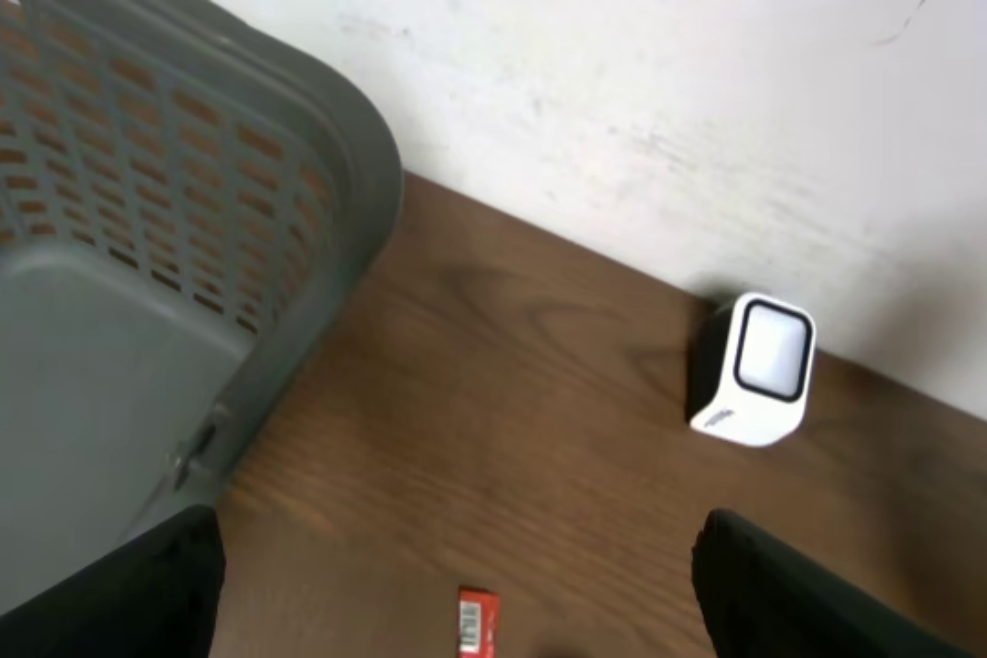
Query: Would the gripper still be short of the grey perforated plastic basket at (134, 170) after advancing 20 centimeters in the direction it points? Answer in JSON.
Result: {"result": true}
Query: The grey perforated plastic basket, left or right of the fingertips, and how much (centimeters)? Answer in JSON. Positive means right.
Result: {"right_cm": -20.2}
